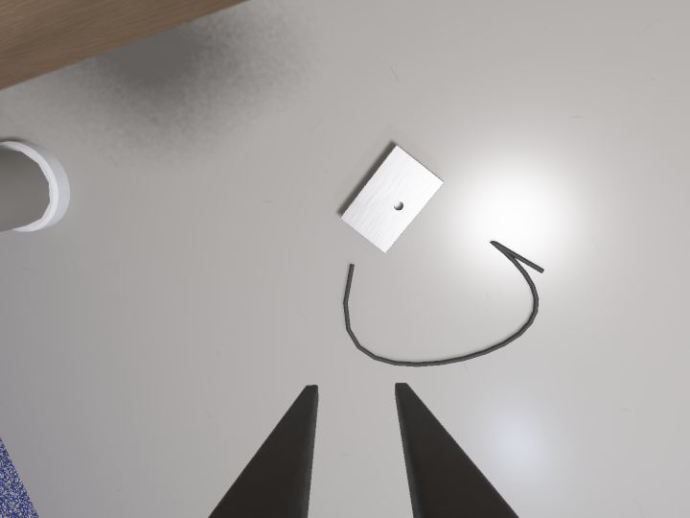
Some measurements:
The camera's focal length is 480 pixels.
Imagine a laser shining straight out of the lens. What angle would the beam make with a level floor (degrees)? 74°
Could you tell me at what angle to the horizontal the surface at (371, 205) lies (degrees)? 0°
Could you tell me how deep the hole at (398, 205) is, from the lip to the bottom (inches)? 0.4 in
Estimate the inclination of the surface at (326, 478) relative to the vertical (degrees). 90°
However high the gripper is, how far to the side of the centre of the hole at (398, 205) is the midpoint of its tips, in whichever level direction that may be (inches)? 0.2 in
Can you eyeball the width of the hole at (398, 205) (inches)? 0.3 in
